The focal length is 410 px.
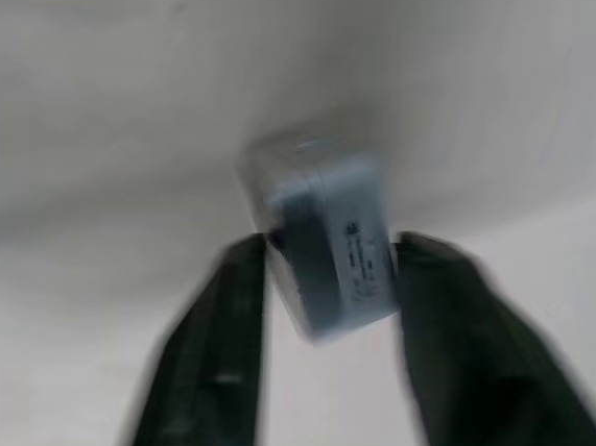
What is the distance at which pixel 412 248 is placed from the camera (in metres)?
0.080

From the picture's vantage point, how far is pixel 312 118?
10.9 cm

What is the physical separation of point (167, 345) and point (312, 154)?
1.96 inches

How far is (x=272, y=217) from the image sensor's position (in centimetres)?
8.5

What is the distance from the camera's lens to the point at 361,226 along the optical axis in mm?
86

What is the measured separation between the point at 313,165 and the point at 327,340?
40 mm

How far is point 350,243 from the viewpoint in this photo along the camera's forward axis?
0.282ft

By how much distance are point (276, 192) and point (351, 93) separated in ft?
0.143

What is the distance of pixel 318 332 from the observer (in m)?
0.093

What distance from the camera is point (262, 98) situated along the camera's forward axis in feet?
0.345

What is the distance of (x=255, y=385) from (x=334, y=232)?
0.109 ft

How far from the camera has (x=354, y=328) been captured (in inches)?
3.64

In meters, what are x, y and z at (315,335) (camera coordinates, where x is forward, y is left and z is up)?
(0.093, -0.004, -0.025)

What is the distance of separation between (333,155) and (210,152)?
0.035 meters

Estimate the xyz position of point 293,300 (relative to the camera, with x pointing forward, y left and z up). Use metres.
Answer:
(0.094, 0.001, -0.018)

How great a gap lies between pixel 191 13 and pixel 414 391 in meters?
0.095

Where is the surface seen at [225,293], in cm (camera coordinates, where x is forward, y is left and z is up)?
(7.1, 1.3, -1.2)

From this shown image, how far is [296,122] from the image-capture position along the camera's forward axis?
108 millimetres
